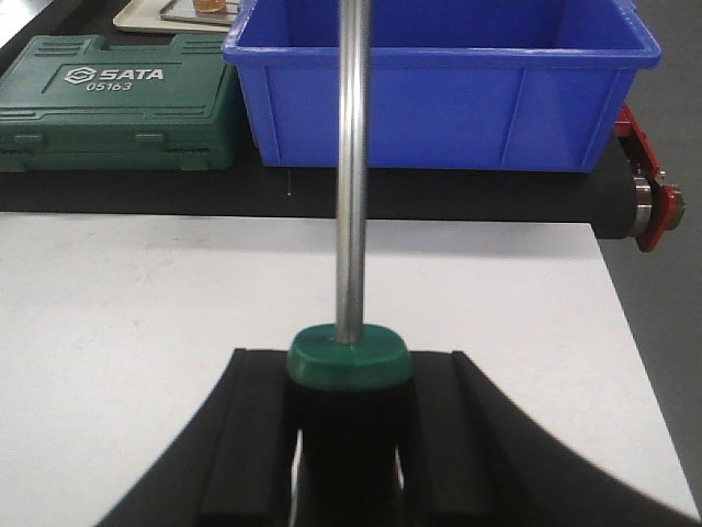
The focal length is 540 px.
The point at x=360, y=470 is 39 cm above the table.
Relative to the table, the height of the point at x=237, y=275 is 0 cm.
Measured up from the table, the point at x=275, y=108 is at 13 cm.
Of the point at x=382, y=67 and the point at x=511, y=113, the point at x=511, y=113 is lower.
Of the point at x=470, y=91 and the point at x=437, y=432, the point at x=470, y=91 is lower.
